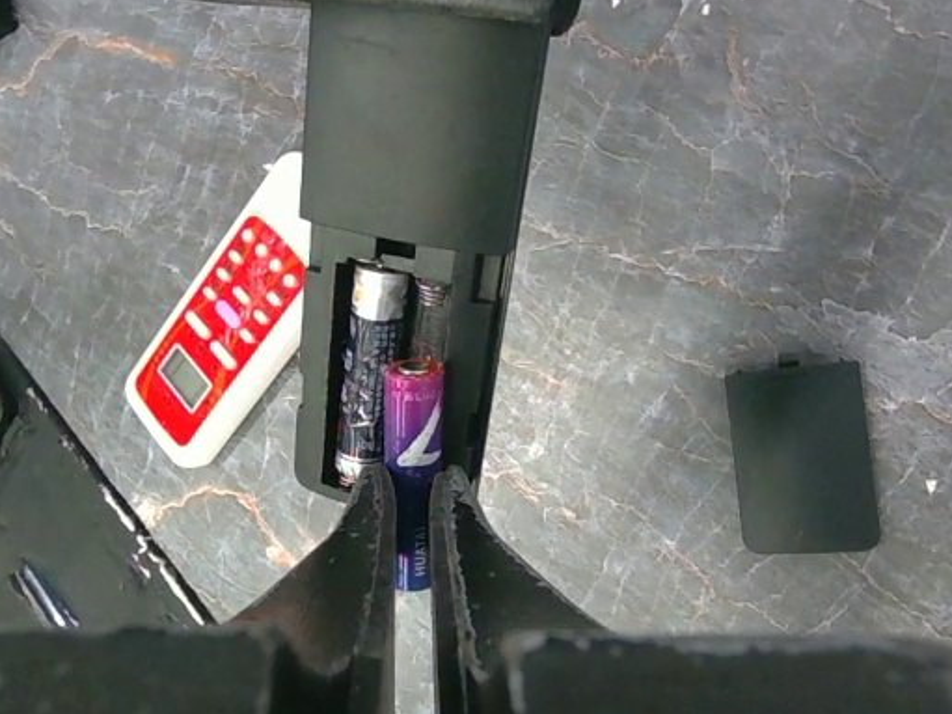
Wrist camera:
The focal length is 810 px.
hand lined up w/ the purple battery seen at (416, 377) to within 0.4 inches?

nope

